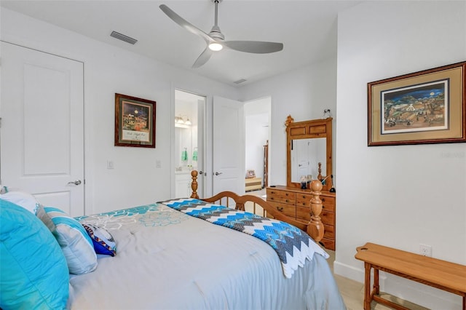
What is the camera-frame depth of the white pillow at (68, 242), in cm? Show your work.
Edge pixels: (54, 207), (83, 274)
Physical size parallel to the image plane ≈ 31.1 cm
Size in pixels = √((83 - 54)² + (274 - 207)²) = 73 px
Focal length ≈ 220 px
Depth = focal length × physical size / size in pixels = 220 × 31.1 / 73 = 93.7 cm
